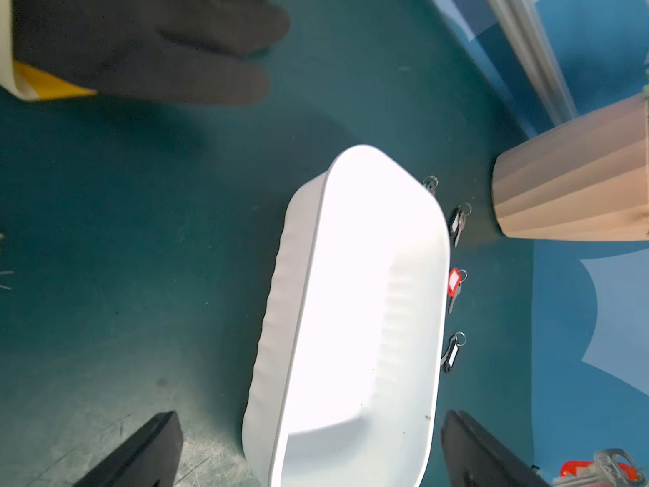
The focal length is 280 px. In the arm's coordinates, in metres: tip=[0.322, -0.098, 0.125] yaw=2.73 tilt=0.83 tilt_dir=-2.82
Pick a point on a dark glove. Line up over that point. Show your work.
Dark glove: pixel (148, 43)
Going straight down, the gripper lands at: (203, 342)
Gap right in the picture ≈ -0.039 m
Gap up in the picture ≈ 0.153 m
Picture right, in the arm's axes = (cos(yaw), sin(yaw)) = (cos(2.73), sin(2.73)) = (-0.916, 0.400)
Picture up, in the arm's axes = (-sin(yaw), cos(yaw)) = (-0.400, -0.916)
Move = gap right × picture right + gap up × picture up = -0.039 × (-0.916, 0.400) + 0.153 × (-0.400, -0.916) = (-0.025, -0.156) m
Target = tip + move = (0.322, -0.098) + (-0.025, -0.156) = (0.297, -0.254) m
Distance to move = √((-0.025)² + (-0.156)²) = 0.158 m
Lined up before the move (within 0.02 m)? 0.158 ≥ 0.02, so no
